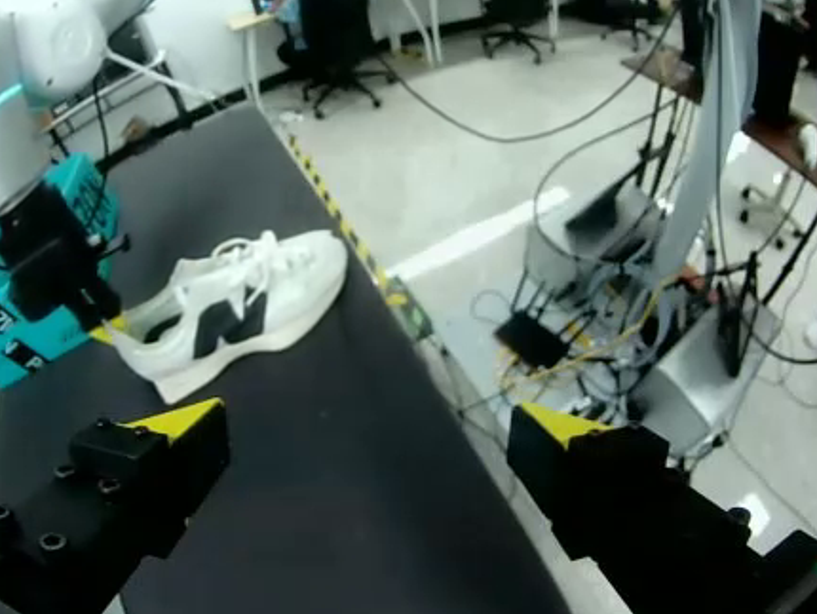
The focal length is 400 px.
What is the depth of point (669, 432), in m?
0.704
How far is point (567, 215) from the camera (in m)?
1.059
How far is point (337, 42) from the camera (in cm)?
225.5
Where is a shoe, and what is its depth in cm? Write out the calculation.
Location: (242, 301)
Edge pixels: (211, 257), (255, 350)
Size in the image = √((255 − 211)² + (350 − 257)²) = 103 px
Real size ≈ 11.3 cm
Distance from the camera = focal length × real size / size in the image = 400 × 11.3 / 103 = 43.9 cm
